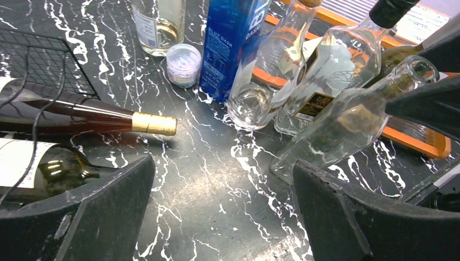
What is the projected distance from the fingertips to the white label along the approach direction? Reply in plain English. Around 5.9 centimeters to go.
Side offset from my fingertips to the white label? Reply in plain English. About 23.1 centimeters left, I think.
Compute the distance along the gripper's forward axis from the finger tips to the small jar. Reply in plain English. The small jar: 27.4 centimeters.
